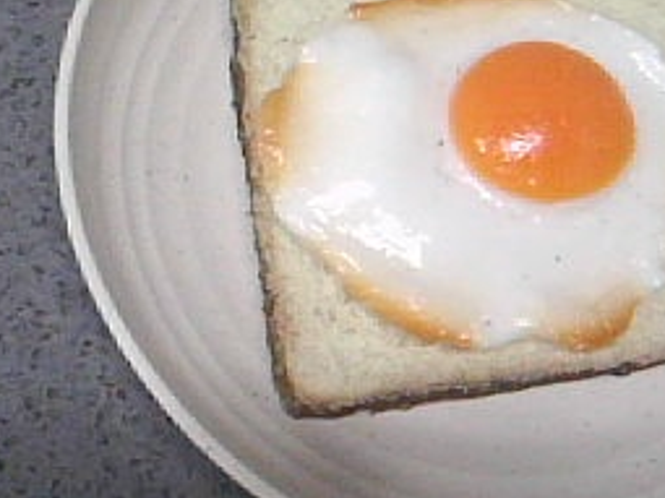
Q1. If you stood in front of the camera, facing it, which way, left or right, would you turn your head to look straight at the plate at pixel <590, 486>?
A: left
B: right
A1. A: left

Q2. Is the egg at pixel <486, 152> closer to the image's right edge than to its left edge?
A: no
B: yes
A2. B: yes

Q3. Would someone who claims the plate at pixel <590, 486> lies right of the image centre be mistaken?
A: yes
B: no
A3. B: no

